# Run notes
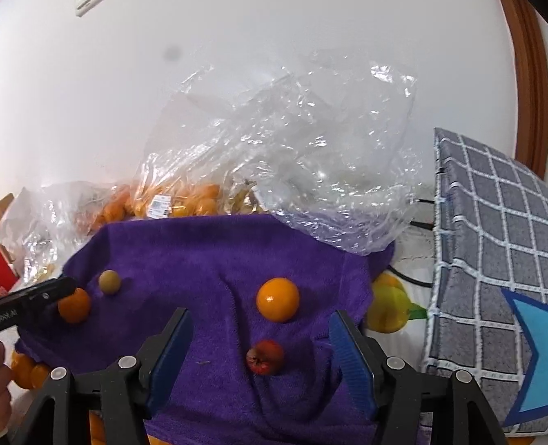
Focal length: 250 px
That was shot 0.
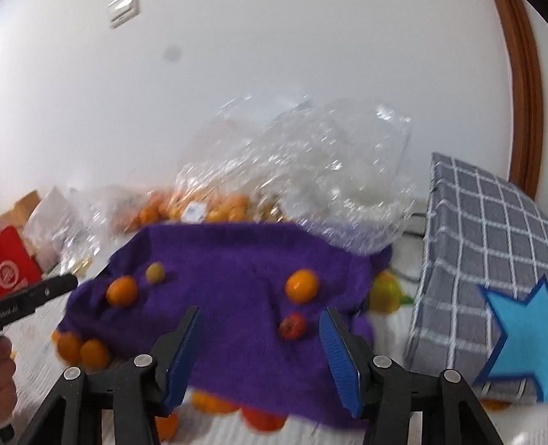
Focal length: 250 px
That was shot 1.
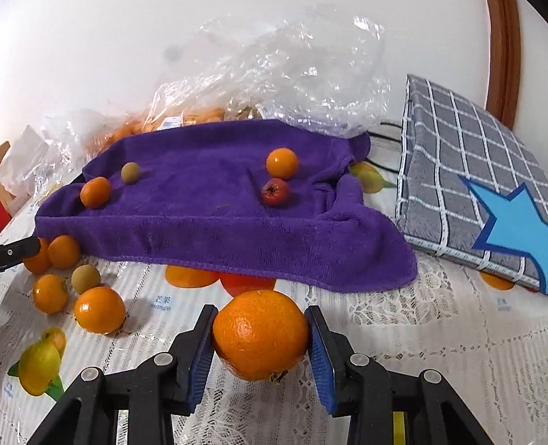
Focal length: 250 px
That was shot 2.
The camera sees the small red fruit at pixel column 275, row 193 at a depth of 20 centimetres.
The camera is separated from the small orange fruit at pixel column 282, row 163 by 23 centimetres.
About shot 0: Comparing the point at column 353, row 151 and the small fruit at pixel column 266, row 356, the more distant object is the point at column 353, row 151.
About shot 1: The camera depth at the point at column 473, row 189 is 26 centimetres.
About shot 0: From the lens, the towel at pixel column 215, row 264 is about 25 centimetres away.
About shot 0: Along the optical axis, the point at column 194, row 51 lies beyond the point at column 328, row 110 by 10 centimetres.
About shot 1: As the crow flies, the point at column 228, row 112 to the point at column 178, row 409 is 37 centimetres.
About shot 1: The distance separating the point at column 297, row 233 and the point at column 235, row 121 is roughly 19 centimetres.
